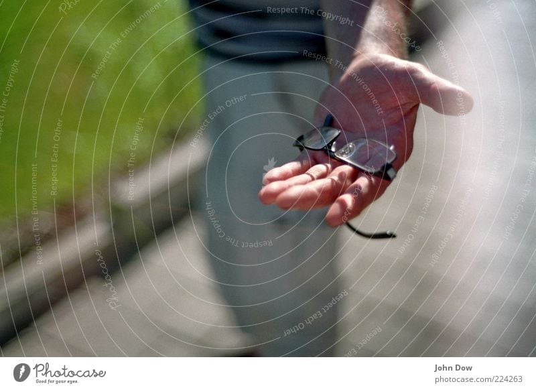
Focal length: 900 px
line length the eyeglass frame located at (x=380, y=173) to the eyeglasses located at (x=352, y=157) (inches) ... 1.2
distance from camera to the eyeglasses (inches) ... 34.3
